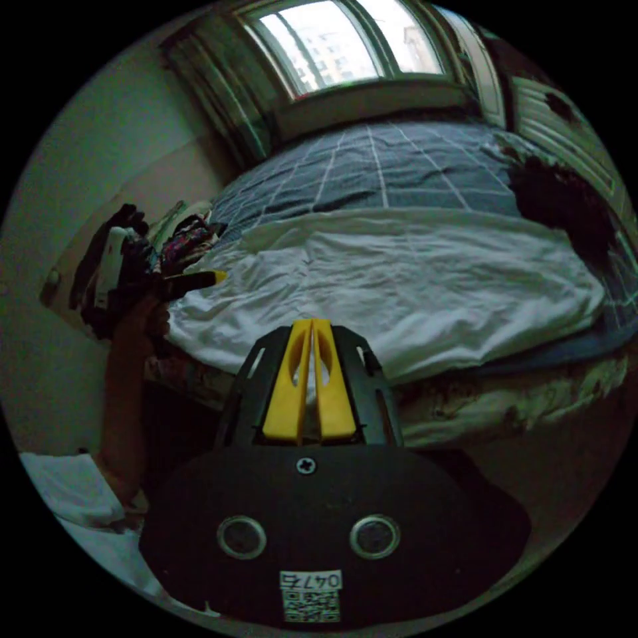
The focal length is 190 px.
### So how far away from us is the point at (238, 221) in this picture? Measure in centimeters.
I'd say 71.7 centimeters.

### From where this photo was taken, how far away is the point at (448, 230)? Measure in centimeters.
Approximately 32.1 centimeters.

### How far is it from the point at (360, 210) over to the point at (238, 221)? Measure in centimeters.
Around 59.7 centimeters.

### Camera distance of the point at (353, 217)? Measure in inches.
Approximately 15.5 inches.

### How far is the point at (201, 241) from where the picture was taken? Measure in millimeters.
Maybe 658 millimeters.

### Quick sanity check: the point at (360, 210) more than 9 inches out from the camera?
yes

